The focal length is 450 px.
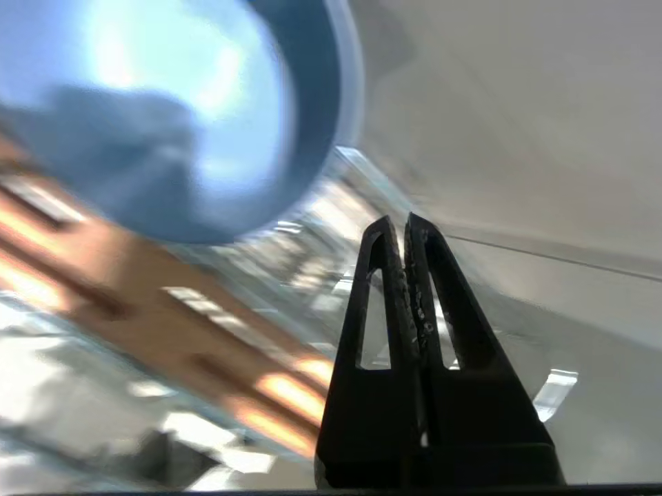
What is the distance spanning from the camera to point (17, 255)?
0.574 feet

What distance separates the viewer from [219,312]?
7.64 inches

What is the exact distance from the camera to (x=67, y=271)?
0.591ft

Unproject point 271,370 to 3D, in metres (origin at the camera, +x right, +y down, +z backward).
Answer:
(-0.026, 0.055, -0.204)

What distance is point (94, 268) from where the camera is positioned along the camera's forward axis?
0.597 feet

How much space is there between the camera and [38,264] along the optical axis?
0.177m

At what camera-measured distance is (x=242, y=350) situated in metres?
0.198

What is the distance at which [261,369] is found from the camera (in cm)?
20.2

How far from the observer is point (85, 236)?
0.592ft

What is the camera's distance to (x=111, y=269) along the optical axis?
0.183 meters
